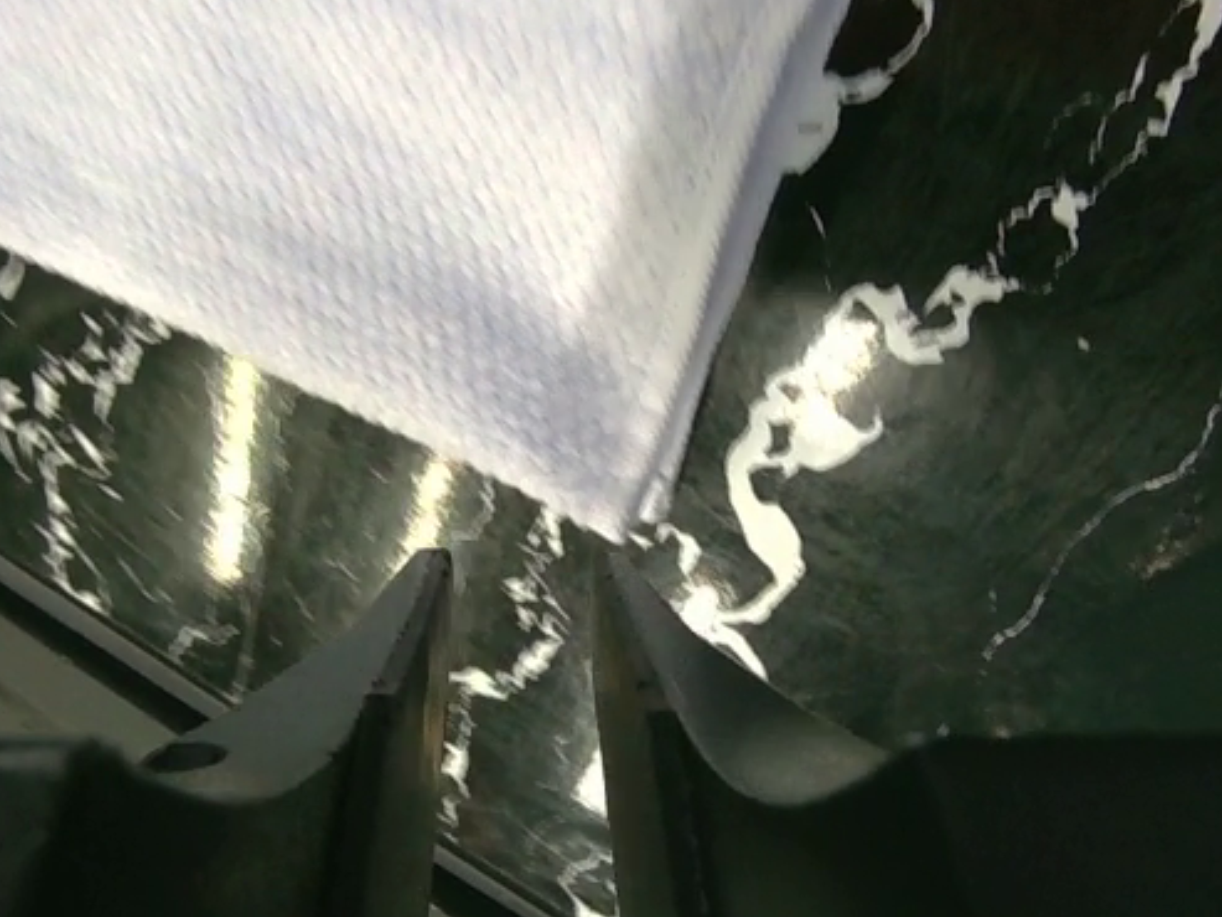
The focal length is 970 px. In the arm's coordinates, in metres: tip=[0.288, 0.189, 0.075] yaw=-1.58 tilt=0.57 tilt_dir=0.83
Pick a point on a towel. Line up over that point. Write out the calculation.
Towel: at (412, 117)
Spot straight below the gripper: (627, 437)
Offset right in the image ≈ -0.045 m
Offset up in the image ≈ 0.056 m
Image right, in the arm's axes = (cos(yaw), sin(yaw)) = (cos(-1.58), sin(-1.58)) = (-0.009, -1.000)
Image up, in the arm's axes = (-sin(yaw), cos(yaw)) = (1.000, -0.009)
Move = offset right · image right + offset up · image up = -0.045 · (-0.009, -1.000) + 0.056 · (1.000, -0.009) = (0.056, 0.044) m
Target = tip + move = (0.288, 0.189) + (0.056, 0.044) = (0.344, 0.233) m
Length of the move = √(0.056² + 0.044²) = 0.071 m
Already lined up (within 0.02 m)? 0.071 ≥ 0.02, so no
